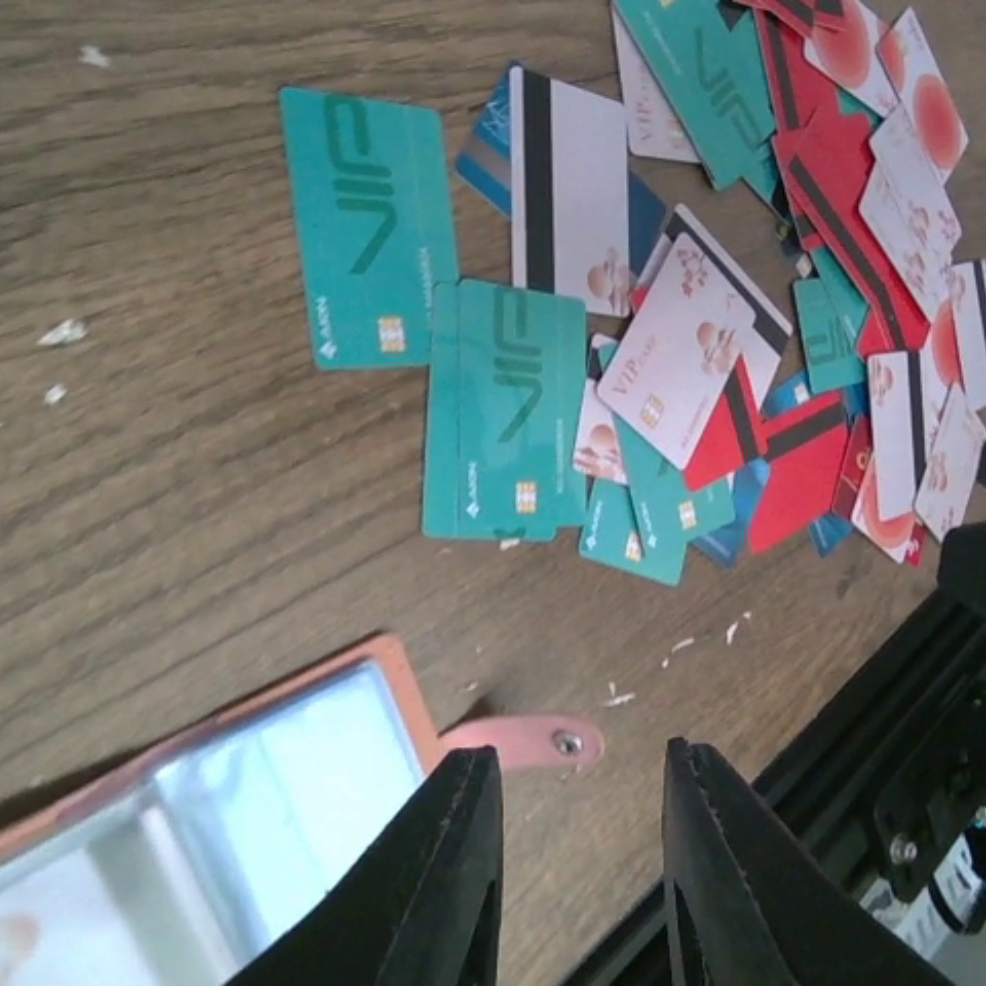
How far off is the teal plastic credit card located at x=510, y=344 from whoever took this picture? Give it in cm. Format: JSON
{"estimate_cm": 28.7}
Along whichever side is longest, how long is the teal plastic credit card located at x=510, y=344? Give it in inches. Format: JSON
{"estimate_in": 3.5}
